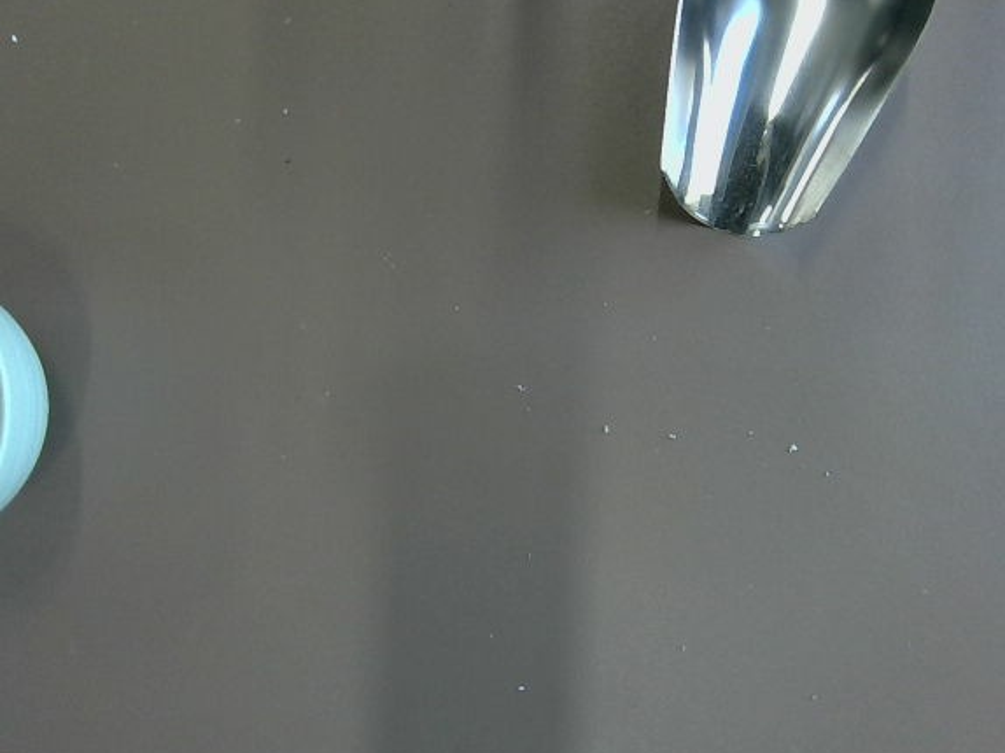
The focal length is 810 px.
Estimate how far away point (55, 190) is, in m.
0.388
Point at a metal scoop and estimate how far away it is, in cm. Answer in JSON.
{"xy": [797, 60], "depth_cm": 32.9}
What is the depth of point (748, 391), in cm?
34.9
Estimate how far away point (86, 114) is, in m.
0.387
